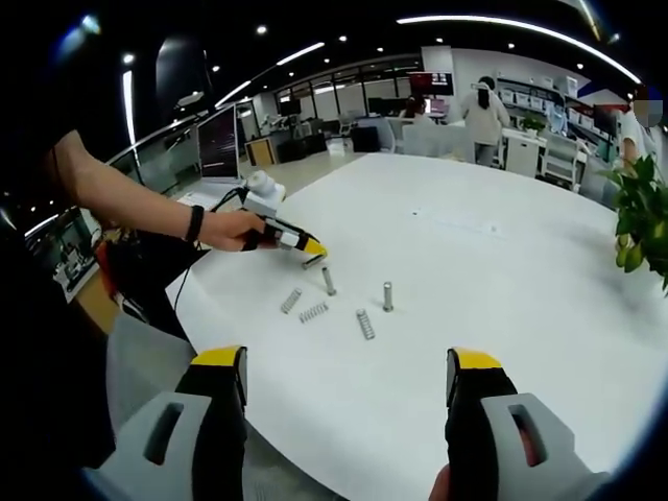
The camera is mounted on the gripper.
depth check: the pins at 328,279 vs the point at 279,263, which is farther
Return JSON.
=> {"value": "point at 279,263"}
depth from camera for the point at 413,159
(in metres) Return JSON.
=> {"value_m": 0.999}
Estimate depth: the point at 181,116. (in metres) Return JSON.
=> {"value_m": 3.808}
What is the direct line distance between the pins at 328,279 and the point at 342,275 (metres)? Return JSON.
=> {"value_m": 0.065}
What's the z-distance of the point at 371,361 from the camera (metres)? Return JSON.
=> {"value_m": 0.281}
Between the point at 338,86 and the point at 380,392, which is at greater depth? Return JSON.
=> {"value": "point at 338,86"}
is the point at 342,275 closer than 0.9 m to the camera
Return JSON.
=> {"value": true}
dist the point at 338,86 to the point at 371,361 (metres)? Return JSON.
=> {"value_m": 6.447}
